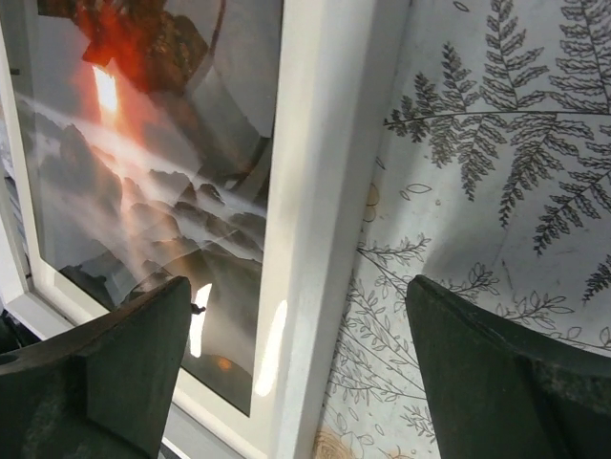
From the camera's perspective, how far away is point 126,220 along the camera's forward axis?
27.5 cm

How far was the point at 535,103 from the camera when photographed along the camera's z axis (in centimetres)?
11.3

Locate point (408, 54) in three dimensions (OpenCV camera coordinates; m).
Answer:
(0.033, -0.056, 0.133)

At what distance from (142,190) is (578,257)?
0.23 meters

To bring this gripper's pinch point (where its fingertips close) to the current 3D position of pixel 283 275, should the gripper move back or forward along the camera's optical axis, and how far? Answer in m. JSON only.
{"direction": "forward", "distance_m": 0.044}

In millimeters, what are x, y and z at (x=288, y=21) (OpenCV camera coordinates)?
(-6, -73, 146)

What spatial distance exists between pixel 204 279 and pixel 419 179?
15.0 cm

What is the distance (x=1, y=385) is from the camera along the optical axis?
2.18 inches

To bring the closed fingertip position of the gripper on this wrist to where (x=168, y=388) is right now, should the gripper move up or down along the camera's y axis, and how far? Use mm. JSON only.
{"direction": "down", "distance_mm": 28}

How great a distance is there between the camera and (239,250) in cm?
21.6

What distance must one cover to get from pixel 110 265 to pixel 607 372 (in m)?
0.32

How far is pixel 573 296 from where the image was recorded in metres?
0.12

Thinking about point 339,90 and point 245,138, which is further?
point 245,138

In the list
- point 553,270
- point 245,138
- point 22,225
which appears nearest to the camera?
point 553,270

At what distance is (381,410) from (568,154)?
0.458ft

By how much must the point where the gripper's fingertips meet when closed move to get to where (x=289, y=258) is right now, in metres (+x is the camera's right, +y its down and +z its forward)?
(-0.005, -0.007, 0.036)

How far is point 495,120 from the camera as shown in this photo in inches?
4.77

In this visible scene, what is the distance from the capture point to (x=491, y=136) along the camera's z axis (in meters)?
0.12

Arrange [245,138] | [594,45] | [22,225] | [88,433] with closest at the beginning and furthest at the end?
[88,433] → [594,45] → [245,138] → [22,225]

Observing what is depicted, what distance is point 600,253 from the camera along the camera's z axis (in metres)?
0.11

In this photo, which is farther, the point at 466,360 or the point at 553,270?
the point at 553,270

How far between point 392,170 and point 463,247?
3.6 cm

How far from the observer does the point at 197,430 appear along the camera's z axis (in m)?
0.31

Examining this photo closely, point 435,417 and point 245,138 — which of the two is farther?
point 245,138

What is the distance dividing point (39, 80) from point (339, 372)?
0.27m

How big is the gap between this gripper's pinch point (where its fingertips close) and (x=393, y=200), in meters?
0.05

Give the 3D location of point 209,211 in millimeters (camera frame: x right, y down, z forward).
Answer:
(-51, -9, 220)
